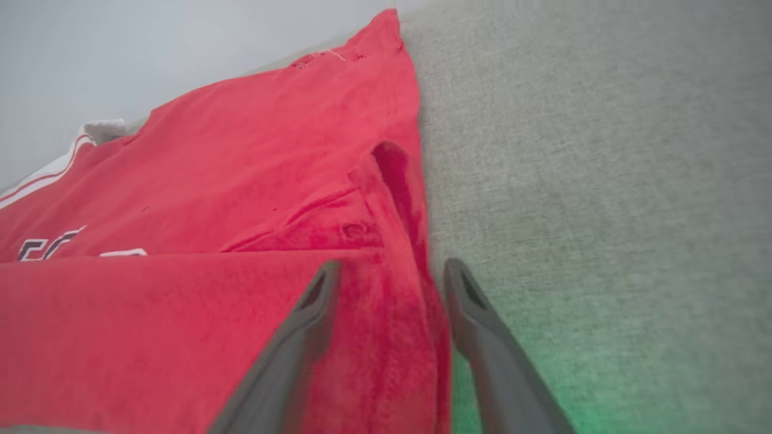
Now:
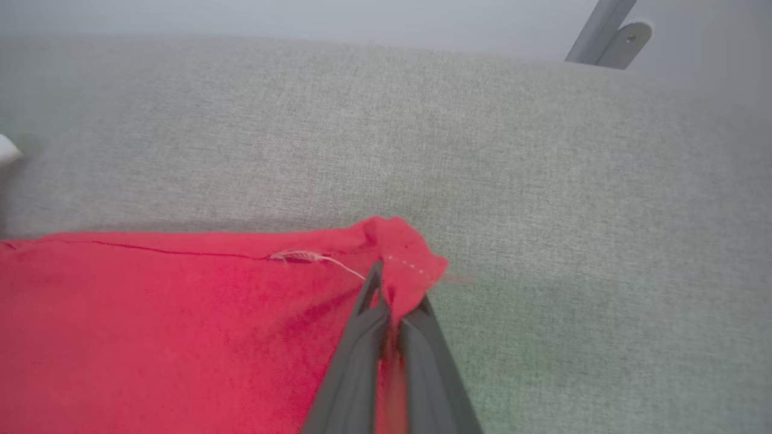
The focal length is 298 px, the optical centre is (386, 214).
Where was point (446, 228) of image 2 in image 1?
[440, 84]
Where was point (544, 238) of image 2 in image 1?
[545, 56]
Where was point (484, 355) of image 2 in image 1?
[512, 158]
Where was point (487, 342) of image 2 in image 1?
[512, 147]
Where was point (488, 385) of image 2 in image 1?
[527, 181]
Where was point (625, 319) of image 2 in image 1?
[673, 82]
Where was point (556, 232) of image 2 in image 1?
[557, 49]
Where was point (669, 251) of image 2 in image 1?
[695, 24]
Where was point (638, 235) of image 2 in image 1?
[651, 24]
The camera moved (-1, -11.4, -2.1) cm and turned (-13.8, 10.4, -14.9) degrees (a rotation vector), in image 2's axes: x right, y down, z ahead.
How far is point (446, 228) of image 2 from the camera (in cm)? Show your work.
Match in image 1: (440, 84)
Lens distortion: small
Without the rotation = (440, 84) rotated by (13.8, -10.4, 14.9) degrees = (434, 7)
Shift in y = 7 - 228 = -221 px
Pixels from centre = 7 - 214 = -207 px
Depth = (focal length · move down - pixels from centre · move ahead) / shift = (298 · (-11.4) - (-207) · (-2.1)) / (-221) = (-3397.2 - 434.7) / (-221) = -3831.9 / (-221) = 17.3 cm
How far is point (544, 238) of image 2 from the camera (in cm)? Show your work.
Match in image 1: (545, 56)
Lens distortion: small
Without the rotation = (545, 56) rotated by (13.8, -10.4, 14.9) degrees = (544, 17)
Shift in y = 17 - 238 = -221 px
Pixels from centre = 17 - 214 = -197 px
Depth = (focal length · move down - pixels from centre · move ahead) / shift = (298 · (-11.4) - (-197) · (-2.1)) / (-221) = (-3397.2 - 413.7) / (-221) = -3810.9 / (-221) = 17.2 cm
